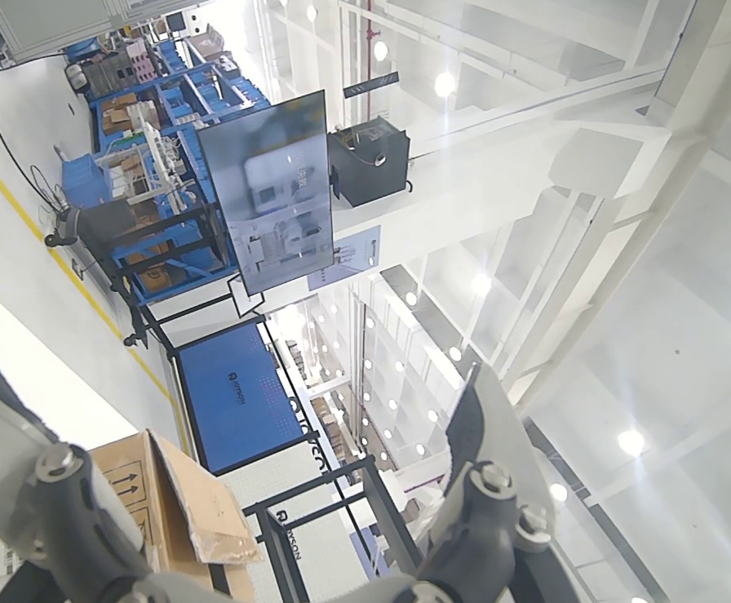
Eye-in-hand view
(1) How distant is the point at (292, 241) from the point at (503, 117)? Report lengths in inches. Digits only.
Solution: 106.7
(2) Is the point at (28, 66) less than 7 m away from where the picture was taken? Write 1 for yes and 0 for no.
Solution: 1
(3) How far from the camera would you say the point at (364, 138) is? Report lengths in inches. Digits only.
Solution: 156.1
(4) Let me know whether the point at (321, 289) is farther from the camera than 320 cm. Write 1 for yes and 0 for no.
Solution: 1
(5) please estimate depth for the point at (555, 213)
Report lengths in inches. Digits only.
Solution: 212.8
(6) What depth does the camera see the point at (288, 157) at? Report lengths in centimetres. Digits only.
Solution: 263.8
